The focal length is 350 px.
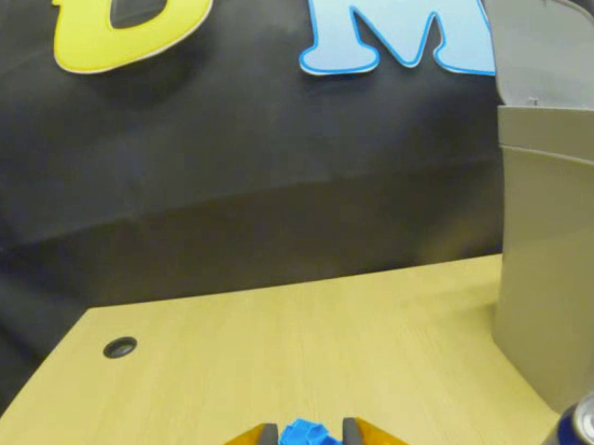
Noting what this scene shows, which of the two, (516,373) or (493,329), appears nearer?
(516,373)

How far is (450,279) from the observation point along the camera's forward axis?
51.4cm

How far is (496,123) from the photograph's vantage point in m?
0.479

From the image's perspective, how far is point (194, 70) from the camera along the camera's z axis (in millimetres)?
476

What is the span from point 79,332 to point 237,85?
1.707 feet

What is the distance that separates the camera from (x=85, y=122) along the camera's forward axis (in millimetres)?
485

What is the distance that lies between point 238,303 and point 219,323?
0.198 ft

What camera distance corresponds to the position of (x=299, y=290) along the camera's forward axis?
0.547 m

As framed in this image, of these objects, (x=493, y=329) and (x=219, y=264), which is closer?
(x=493, y=329)

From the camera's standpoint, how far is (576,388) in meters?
0.190

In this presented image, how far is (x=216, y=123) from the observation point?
1.644 ft

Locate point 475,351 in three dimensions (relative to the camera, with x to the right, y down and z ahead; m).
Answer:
(0.209, 0.163, 0.334)

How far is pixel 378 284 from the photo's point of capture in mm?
530

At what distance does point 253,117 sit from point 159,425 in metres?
0.475

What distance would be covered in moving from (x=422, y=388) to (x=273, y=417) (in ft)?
0.507

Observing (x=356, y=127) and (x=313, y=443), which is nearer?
(x=313, y=443)

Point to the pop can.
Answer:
(592, 443)

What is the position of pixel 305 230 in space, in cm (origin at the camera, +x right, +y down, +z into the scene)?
(1.4, 1.3, 55.1)
